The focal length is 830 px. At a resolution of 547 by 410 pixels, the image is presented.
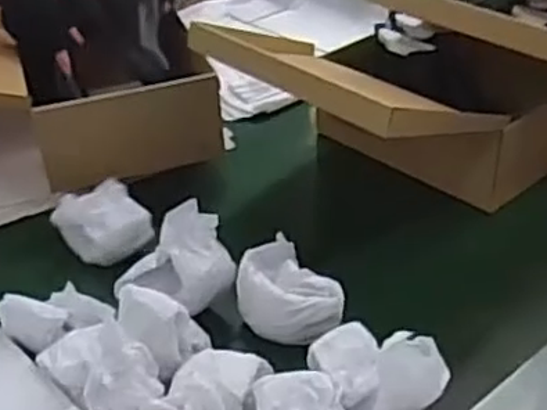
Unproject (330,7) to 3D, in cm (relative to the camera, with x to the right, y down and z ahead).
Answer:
(11.3, -39.2, 165.9)

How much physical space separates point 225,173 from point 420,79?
324mm

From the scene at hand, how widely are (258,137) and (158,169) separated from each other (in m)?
0.217

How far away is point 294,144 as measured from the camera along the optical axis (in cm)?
132.6

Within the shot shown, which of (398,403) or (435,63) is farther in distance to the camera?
(435,63)

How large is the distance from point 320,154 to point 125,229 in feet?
1.303

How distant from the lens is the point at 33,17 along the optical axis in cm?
124.6

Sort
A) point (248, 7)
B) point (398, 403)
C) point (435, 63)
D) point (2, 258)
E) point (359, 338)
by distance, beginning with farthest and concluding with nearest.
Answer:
1. point (248, 7)
2. point (435, 63)
3. point (2, 258)
4. point (359, 338)
5. point (398, 403)

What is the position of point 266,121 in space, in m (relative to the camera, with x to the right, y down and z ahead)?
(-0.011, -0.140, 1.395)

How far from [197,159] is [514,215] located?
46.0 cm

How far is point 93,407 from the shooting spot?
2.563 ft

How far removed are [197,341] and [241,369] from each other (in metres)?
0.083

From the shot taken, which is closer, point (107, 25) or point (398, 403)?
point (398, 403)

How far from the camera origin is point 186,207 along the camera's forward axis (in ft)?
3.116

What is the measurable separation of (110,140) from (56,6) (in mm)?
247

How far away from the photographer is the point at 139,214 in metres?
1.027

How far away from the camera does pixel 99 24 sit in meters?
1.311

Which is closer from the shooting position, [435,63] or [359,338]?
[359,338]

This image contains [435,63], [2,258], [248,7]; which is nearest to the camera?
[2,258]

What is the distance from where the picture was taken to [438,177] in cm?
119.8

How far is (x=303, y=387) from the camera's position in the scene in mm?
814

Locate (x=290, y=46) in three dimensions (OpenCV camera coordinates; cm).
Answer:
(2.6, -25.0, 131.7)

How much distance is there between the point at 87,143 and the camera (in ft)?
3.732
